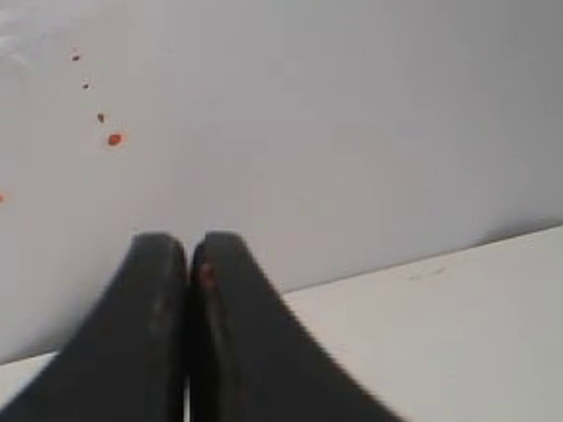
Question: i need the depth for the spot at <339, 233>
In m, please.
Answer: 0.683 m

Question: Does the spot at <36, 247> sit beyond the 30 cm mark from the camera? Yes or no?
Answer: Yes

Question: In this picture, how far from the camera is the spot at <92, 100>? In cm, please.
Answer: 59.9 cm

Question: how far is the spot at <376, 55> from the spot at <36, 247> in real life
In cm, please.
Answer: 26.3 cm

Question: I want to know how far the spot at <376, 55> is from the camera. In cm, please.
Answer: 61.0 cm

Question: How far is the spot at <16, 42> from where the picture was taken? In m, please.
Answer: 0.562 m

